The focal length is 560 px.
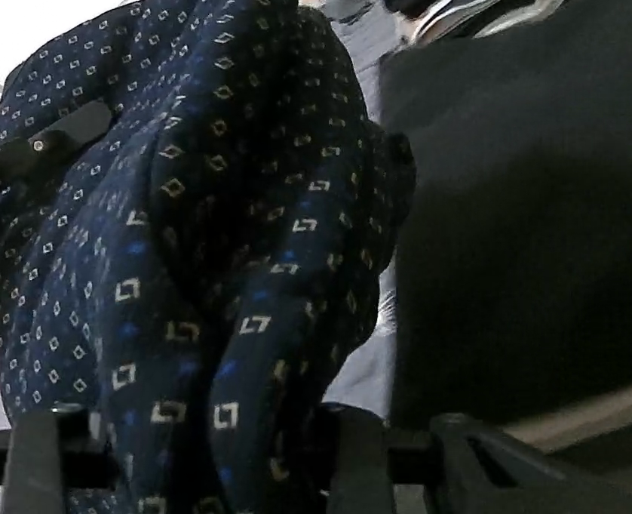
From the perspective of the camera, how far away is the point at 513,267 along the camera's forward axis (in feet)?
0.809

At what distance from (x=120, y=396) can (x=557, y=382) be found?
0.611 feet

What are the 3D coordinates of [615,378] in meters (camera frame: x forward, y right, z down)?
(0.199, 0.123, 0.047)

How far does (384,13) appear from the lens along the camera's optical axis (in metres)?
1.024

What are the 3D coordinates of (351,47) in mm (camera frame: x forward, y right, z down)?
(1009, 79, -392)

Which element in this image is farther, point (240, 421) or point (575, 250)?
point (575, 250)

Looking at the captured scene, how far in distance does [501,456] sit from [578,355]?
15.1 centimetres

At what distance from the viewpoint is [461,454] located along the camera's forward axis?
0.082m

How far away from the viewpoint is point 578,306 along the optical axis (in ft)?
0.708

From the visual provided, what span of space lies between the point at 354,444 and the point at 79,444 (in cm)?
4.8

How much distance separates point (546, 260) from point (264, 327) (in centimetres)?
18.3

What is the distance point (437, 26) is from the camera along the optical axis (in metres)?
0.688

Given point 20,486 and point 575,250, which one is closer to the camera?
point 20,486

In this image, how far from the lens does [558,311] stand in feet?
0.724

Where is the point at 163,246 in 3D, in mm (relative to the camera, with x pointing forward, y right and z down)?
(95, -26, -2)

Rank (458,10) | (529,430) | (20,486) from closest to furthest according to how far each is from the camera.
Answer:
(20,486) < (529,430) < (458,10)

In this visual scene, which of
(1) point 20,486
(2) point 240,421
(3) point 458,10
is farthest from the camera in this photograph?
(3) point 458,10

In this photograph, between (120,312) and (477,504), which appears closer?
(477,504)

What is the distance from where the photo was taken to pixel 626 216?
0.711 ft

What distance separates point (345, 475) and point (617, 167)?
220mm

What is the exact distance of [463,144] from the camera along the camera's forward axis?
1.047 ft

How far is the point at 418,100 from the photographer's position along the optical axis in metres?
0.390
